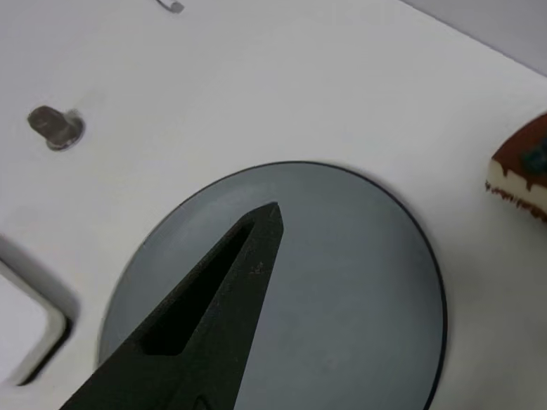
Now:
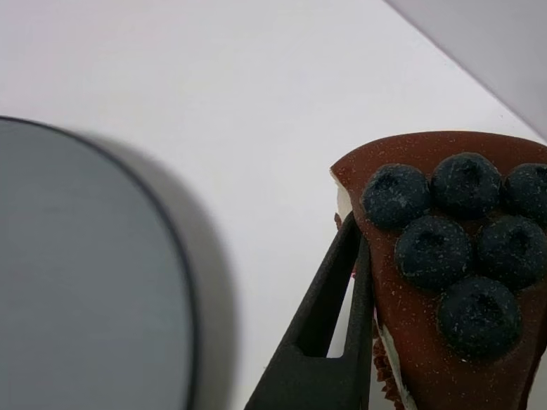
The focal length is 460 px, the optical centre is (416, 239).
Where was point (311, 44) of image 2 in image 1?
[402, 71]
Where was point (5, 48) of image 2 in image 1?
[213, 123]
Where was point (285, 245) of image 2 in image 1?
[430, 205]
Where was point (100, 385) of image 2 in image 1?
[358, 299]
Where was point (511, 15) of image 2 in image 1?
[541, 31]
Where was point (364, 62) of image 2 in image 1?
[441, 75]
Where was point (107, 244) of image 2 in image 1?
[331, 225]
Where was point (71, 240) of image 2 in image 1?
[309, 228]
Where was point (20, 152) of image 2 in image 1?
[263, 184]
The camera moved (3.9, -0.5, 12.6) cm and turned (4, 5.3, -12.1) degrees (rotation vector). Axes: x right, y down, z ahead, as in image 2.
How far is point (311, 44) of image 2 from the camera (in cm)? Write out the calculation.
Match in image 1: (402, 71)
Lens distortion: small
Without the rotation = (402, 71) rotated by (-4, -5.3, 12.1) degrees = (392, 102)
Shift in x = 392 - 311 = 81 px
Pixels from centre = 392 - 416 = -24 px
Depth = (focal length * move right - pixels from centre * move ahead) / shift = (460 * 3.9 - (-24) * 12.6) / 81 = (1794 - (-302.4)) / 81 = 2096.4 / 81 = 25.9 cm
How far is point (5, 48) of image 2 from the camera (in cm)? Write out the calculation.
Match in image 1: (213, 123)
Lens distortion: small
Without the rotation = (213, 123) rotated by (-4, -5.3, 12.1) degrees = (191, 107)
Shift in x = 191 - 5 = 186 px
Pixels from centre = 191 - 416 = -225 px
Depth = (focal length * move right - pixels from centre * move ahead) / shift = (460 * 3.9 - (-225) * 12.6) / 186 = (1794 - (-2835)) / 186 = 4629 / 186 = 24.9 cm
